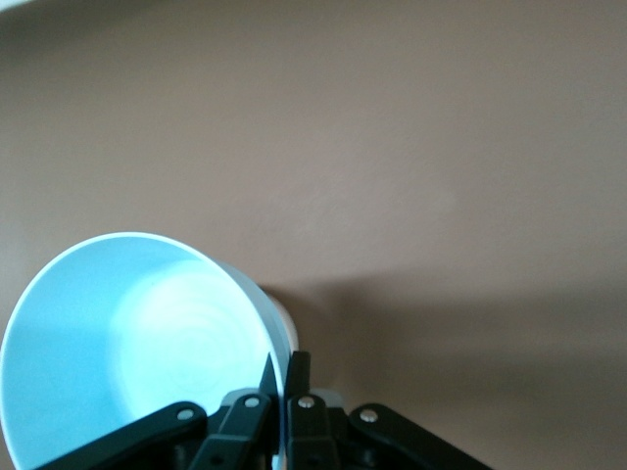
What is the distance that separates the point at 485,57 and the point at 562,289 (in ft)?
0.63

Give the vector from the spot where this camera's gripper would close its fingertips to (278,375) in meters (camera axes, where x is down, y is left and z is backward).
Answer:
(-0.011, 0.002, 0.031)

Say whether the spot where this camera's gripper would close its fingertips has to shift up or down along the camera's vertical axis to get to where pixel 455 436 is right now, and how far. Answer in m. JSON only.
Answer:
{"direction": "down", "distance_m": 0.099}

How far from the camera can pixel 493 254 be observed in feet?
0.97

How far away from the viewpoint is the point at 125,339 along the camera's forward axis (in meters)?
0.17

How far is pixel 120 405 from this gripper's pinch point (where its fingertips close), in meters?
0.08

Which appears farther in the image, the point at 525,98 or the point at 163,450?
the point at 525,98

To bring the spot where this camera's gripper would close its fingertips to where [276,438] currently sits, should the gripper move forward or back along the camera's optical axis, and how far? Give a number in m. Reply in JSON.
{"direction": "back", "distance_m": 0.038}

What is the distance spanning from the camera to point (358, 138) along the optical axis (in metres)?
0.33

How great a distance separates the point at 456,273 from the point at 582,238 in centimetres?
9.4

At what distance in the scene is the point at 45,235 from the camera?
1.384ft

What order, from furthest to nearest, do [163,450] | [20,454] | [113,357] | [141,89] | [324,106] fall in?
[141,89] → [324,106] → [113,357] → [20,454] → [163,450]

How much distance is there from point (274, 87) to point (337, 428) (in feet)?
1.03

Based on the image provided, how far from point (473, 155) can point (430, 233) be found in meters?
0.07

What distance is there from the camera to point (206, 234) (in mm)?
366

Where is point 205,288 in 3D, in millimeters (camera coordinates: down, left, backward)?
(23, 50, -169)

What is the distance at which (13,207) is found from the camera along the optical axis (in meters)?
0.44

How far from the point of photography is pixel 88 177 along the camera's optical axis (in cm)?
40.8

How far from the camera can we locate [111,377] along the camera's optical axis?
168 mm

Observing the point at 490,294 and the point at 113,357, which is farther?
the point at 490,294

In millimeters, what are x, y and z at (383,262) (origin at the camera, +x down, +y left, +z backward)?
(22, -57, -319)

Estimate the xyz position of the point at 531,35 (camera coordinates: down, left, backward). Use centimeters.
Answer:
(-15.8, -16.9, -29.5)

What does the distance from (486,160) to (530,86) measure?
6.5 cm

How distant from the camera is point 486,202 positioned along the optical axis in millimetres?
299

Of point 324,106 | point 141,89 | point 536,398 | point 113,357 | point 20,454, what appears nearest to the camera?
point 20,454

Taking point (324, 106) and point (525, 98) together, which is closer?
point (525, 98)

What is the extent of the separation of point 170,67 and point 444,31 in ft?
0.87
